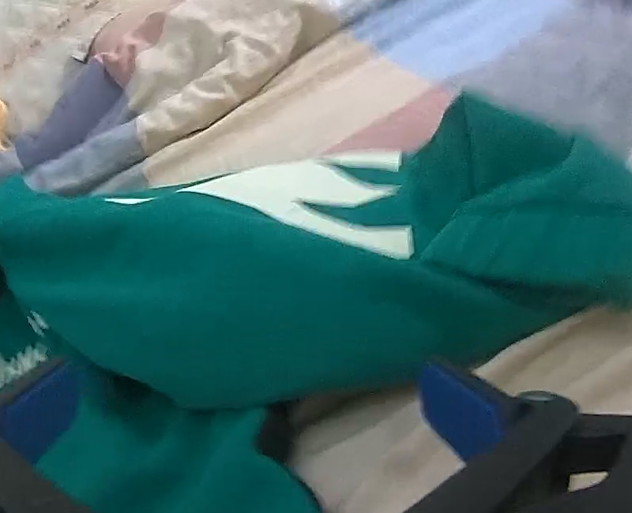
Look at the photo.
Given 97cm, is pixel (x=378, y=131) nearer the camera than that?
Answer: yes
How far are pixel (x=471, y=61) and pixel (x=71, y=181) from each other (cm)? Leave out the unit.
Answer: 40.9
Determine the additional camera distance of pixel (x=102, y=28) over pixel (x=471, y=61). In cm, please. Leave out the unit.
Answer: 42.2
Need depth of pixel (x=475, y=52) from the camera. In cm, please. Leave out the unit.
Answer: 46.2
